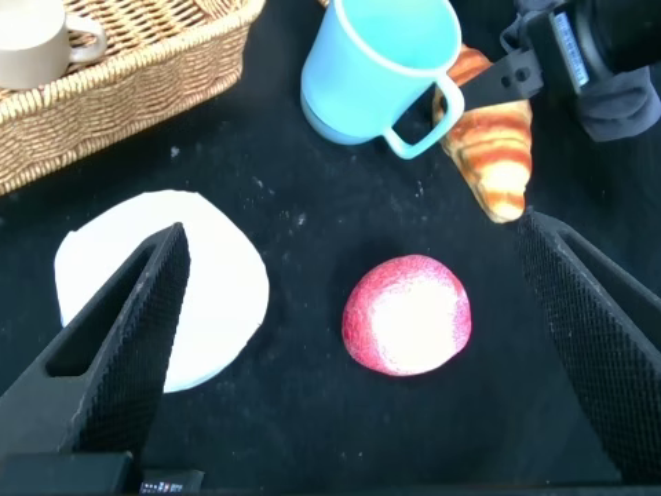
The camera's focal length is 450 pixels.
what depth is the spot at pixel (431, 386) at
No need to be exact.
29 centimeters

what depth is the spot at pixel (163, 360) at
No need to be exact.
10 centimeters

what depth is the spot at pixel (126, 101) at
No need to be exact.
24 centimeters

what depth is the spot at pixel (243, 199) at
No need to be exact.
28 centimeters

